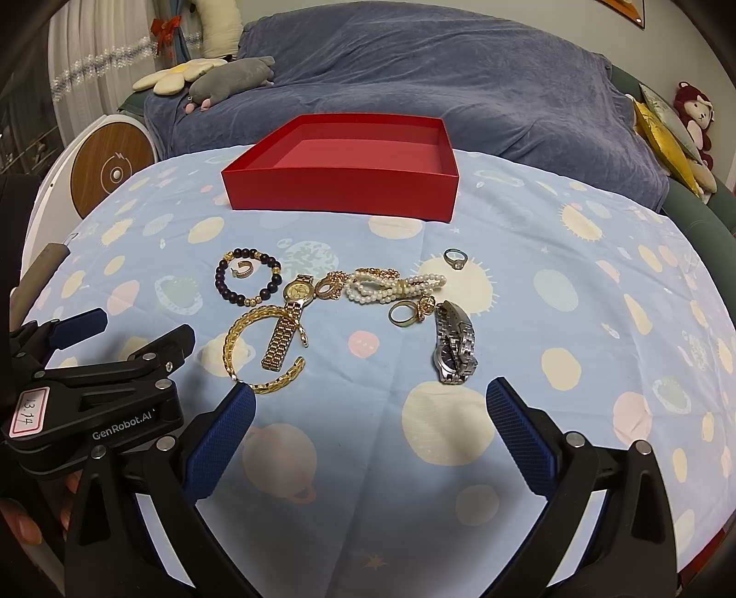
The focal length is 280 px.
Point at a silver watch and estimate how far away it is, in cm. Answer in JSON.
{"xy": [452, 344], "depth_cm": 16.3}
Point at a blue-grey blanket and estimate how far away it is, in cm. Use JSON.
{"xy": [413, 83], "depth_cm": 88.1}
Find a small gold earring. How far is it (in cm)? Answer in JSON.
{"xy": [242, 273], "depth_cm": 21.5}
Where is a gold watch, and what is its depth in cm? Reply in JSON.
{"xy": [289, 322], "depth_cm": 18.5}
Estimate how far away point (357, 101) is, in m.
0.747
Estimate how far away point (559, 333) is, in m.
0.177
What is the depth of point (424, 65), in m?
0.873
